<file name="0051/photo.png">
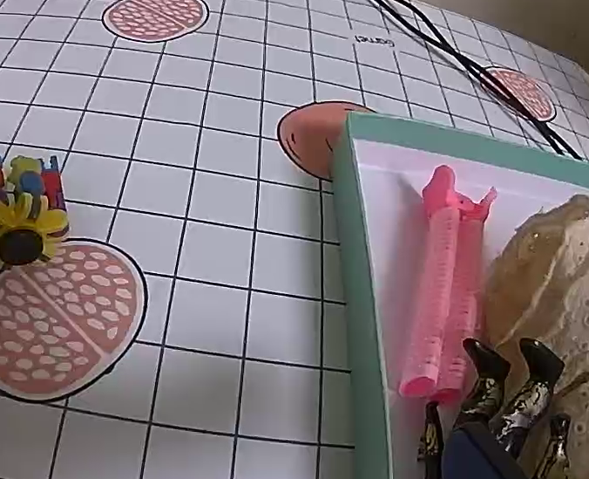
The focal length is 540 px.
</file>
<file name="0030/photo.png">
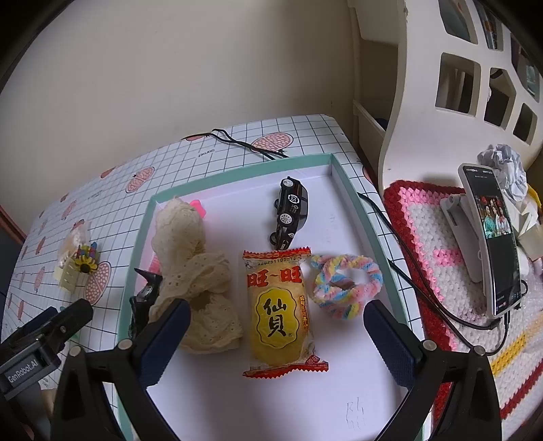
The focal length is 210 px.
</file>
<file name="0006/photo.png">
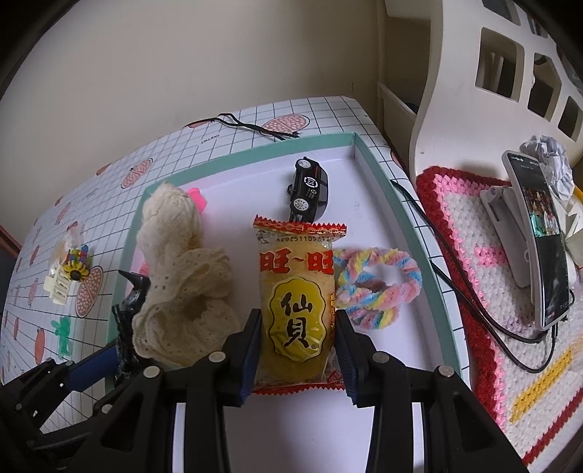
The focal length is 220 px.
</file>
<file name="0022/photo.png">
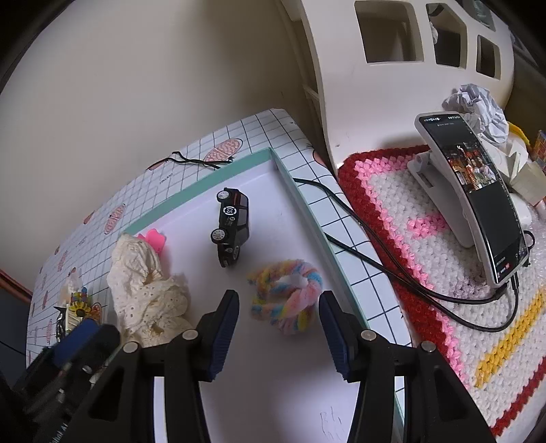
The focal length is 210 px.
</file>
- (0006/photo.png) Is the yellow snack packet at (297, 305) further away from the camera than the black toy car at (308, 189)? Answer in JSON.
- {"estimate": false}
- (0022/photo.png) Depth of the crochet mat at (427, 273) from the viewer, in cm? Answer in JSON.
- {"estimate_cm": 13.8}
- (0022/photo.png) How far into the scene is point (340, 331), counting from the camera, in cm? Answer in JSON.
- {"estimate_cm": 8.0}
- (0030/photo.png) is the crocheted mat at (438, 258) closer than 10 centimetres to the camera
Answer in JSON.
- {"estimate": false}
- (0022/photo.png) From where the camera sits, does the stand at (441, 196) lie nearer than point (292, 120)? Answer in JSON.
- {"estimate": true}
